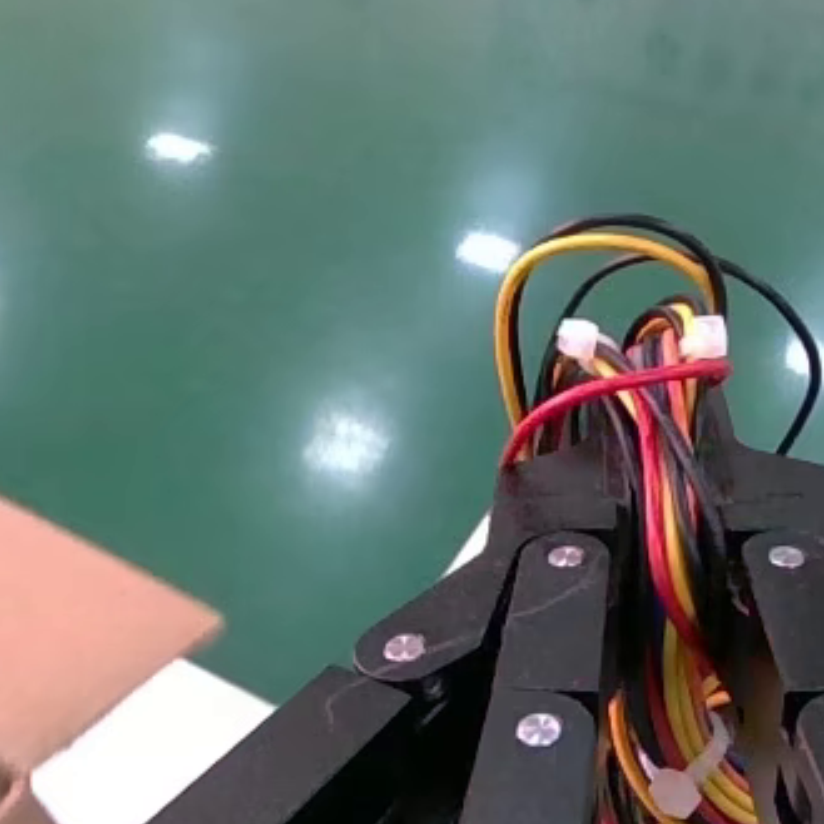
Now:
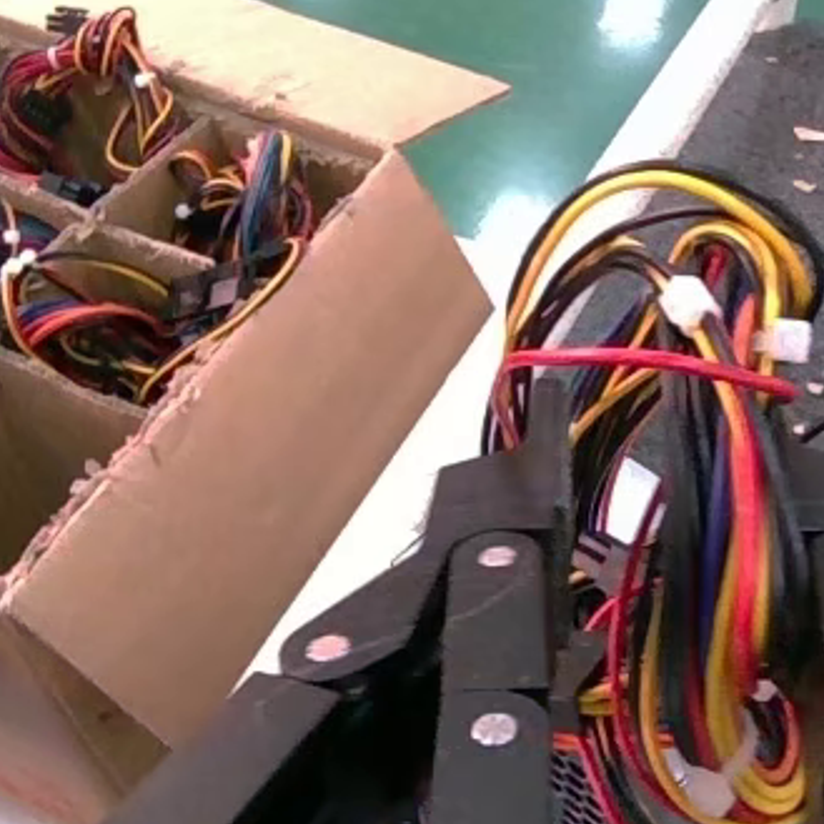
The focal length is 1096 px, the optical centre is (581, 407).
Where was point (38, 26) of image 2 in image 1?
out of view
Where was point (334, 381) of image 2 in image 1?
out of view
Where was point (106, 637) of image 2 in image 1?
out of view
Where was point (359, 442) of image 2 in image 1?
out of view
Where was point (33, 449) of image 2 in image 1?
out of view
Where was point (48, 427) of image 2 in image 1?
out of view
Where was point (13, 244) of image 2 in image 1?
out of view
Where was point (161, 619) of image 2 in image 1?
out of view
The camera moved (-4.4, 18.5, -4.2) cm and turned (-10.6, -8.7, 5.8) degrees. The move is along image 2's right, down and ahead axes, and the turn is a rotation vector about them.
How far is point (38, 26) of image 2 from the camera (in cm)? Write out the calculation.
Match in image 1: out of view, so can't triangulate
Depth ≈ 51.5 cm
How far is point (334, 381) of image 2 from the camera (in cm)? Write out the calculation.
Match in image 1: out of view, so can't triangulate
Depth ≈ 43.1 cm
